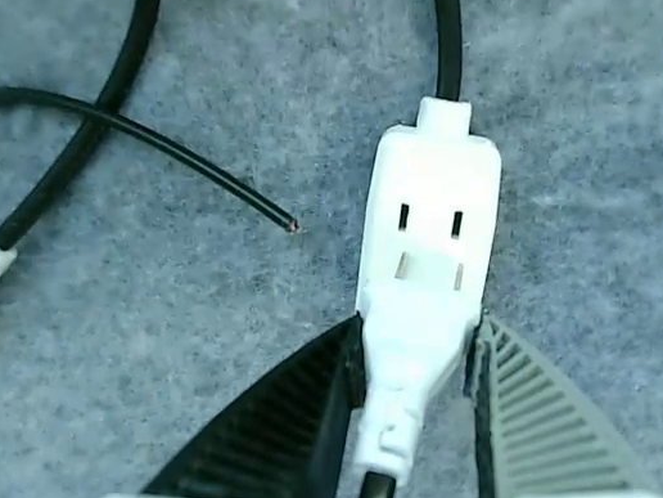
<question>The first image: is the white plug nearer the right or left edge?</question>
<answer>right</answer>
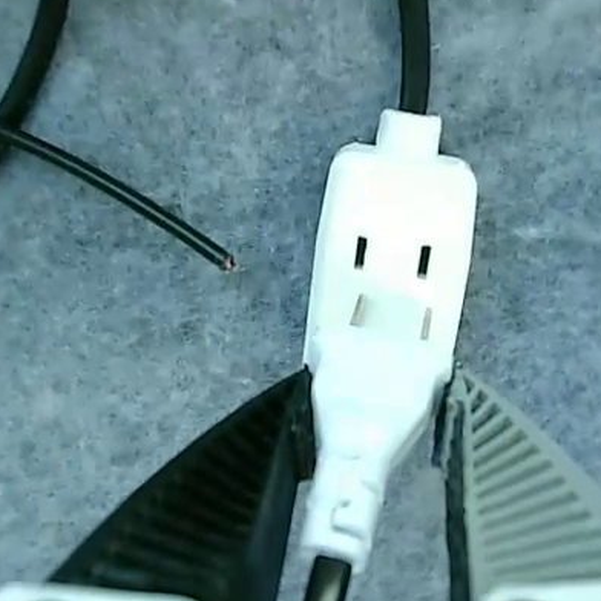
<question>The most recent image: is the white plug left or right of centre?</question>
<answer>right</answer>
